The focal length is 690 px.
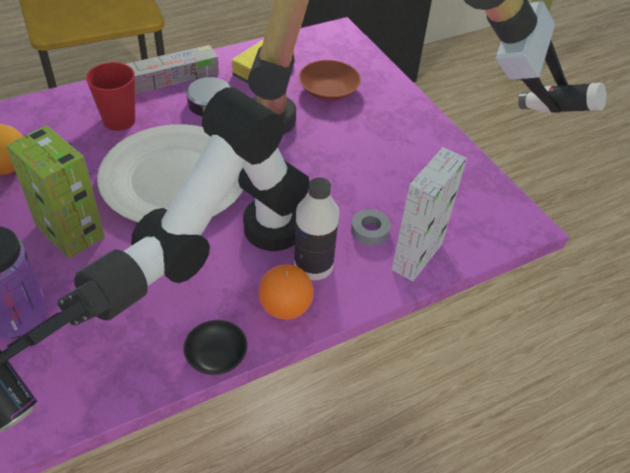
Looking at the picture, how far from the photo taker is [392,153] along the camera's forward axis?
123.4 cm

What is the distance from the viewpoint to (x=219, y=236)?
3.542 feet

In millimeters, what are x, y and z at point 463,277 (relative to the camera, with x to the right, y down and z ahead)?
(226, 62, 1050)

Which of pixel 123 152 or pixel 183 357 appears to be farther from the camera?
pixel 123 152

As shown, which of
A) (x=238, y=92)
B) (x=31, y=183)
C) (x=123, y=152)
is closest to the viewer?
(x=238, y=92)

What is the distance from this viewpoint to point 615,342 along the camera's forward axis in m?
2.107

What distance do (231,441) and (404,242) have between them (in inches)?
41.30

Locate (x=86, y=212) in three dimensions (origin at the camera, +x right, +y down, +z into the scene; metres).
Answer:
(-0.334, -0.035, 1.006)

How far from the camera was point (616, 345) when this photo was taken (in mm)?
2099

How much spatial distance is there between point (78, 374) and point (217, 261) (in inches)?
10.17

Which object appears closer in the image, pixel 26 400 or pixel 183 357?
pixel 26 400

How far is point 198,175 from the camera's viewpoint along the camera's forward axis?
0.881 meters

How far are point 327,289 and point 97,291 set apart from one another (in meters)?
0.344

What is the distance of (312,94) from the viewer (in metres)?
1.297

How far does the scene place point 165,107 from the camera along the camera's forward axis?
4.223ft

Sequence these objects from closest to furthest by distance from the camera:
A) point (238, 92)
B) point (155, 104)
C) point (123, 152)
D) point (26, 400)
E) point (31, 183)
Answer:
point (26, 400), point (238, 92), point (31, 183), point (123, 152), point (155, 104)

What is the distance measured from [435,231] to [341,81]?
1.574ft

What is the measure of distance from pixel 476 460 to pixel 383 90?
3.418 feet

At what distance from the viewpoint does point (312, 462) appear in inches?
70.95

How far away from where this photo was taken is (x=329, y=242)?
978 mm

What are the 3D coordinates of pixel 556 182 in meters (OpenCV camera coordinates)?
(0.903, -0.200, 2.577)

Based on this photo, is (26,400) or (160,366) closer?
(26,400)

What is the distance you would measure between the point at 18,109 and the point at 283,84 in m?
0.499
